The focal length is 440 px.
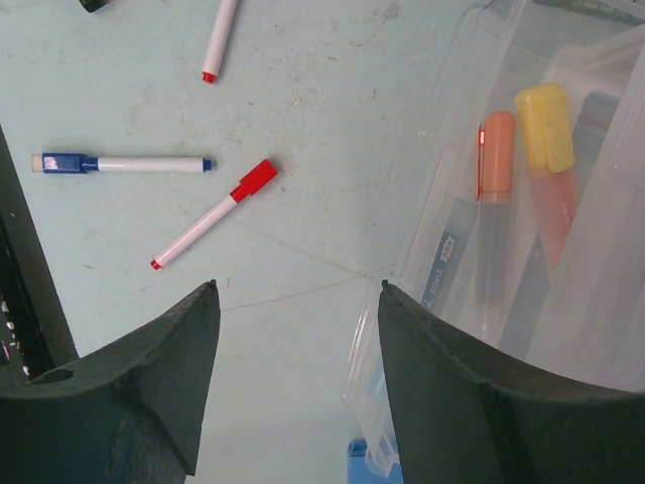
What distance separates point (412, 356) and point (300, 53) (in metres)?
0.242

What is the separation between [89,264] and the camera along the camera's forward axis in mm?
287

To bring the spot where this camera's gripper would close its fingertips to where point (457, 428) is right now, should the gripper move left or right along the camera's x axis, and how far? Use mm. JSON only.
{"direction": "right", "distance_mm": 32}

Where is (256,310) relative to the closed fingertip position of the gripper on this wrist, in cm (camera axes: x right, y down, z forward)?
(-3.9, 3.2, 16.1)

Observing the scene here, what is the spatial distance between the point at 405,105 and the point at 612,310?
0.184 metres

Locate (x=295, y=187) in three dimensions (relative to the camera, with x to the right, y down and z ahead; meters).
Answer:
(-0.019, -0.038, 0.302)

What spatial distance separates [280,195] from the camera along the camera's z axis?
0.301 m

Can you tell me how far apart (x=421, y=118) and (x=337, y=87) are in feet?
0.210

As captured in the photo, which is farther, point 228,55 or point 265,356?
point 265,356

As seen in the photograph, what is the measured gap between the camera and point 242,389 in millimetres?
317

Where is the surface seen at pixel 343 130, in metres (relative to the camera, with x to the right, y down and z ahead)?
(0.014, -0.077, 0.301)

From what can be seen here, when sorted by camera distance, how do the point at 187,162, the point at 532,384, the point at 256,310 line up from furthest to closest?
the point at 256,310 > the point at 187,162 > the point at 532,384

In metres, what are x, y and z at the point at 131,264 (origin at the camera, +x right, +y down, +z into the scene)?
(-0.131, 0.016, 0.292)

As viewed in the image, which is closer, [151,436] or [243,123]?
[151,436]

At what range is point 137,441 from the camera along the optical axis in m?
0.073

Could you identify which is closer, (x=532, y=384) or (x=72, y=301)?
(x=532, y=384)

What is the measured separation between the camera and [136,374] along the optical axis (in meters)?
0.074

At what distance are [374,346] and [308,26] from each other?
0.229 meters

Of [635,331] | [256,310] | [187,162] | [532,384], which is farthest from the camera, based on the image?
[256,310]

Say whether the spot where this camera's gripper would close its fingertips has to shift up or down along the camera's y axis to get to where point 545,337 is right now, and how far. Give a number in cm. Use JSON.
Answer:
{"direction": "down", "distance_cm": 2.5}

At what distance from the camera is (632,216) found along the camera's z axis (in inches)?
7.21

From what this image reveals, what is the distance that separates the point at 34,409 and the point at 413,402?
82 mm

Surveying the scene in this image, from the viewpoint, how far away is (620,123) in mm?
185

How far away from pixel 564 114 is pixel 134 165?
0.825ft

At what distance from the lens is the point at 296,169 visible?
0.985 feet

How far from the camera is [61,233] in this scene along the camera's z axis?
0.282m

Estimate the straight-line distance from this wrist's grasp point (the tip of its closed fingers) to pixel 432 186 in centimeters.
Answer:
10.6
